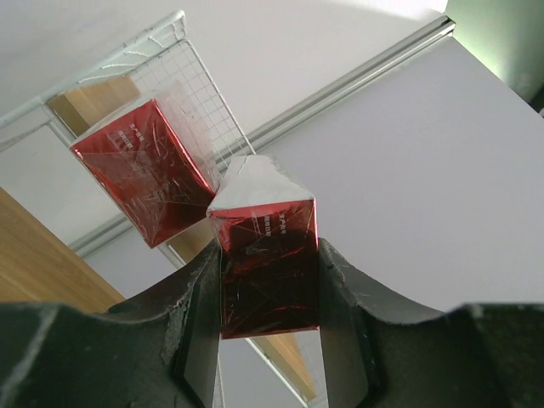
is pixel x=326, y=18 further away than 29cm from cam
yes
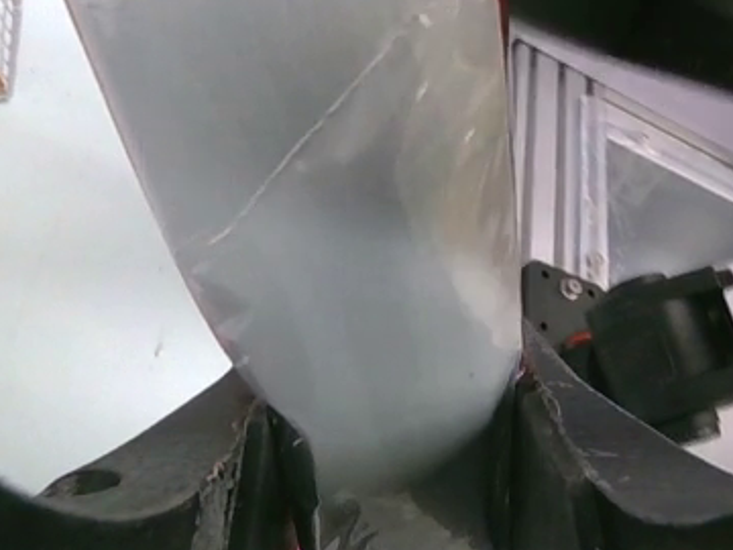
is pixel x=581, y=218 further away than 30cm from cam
yes
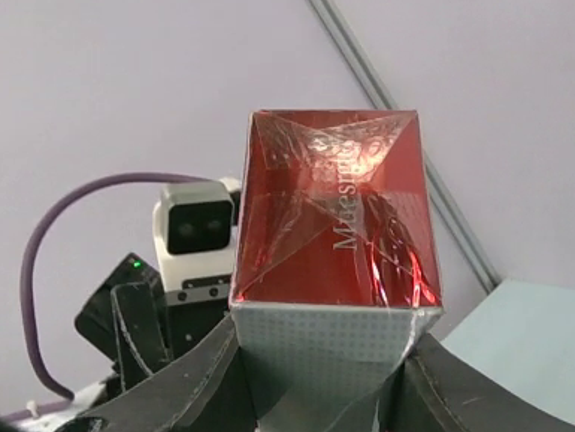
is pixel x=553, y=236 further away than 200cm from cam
no
